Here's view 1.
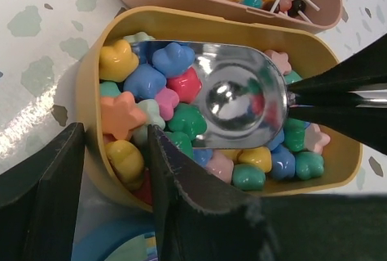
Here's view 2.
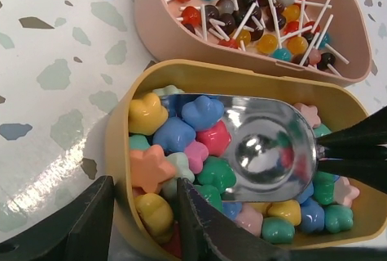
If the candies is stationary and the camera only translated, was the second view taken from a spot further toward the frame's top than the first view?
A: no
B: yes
B
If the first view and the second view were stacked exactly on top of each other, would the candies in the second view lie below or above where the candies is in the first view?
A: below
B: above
A
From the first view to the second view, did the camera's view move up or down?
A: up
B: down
A
